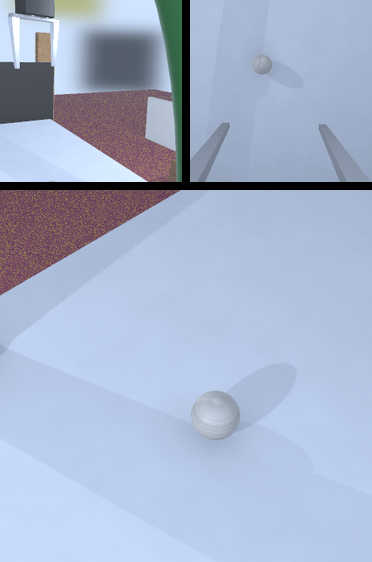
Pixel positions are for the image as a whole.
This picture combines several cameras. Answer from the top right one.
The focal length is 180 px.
**Question:** distance camera the ball at (x=262, y=64)
(in inches) Say it as you would aloud.
**Answer:** fourteen inches

**Question:** What's the spatial distance between the surface at (x=284, y=28) and the ball at (x=262, y=64)? (in inches) Say it as you would aloud.
**Answer:** four inches

**Question:** Check: the surface at (x=275, y=101) nearer than 38 inches to camera? Reply YES or NO.
**Answer:** YES

**Question:** From the camera, how far is the surface at (x=371, y=72)? (in inches) Say it as you would aloud.
**Answer:** sixteen inches

**Question:** What's the distance between the surface at (x=288, y=152) and the surface at (x=366, y=118)? (in inches) Say it as you would aloud.
**Answer:** nine inches

**Question:** How far is the surface at (x=278, y=3) from where the picture was taken? (in inches) Say it as you would aloud.
**Answer:** fifteen inches

**Question:** depth of the surface at (x=366, y=118)
(in inches) Say it as you would aloud.
**Answer:** eighteen inches

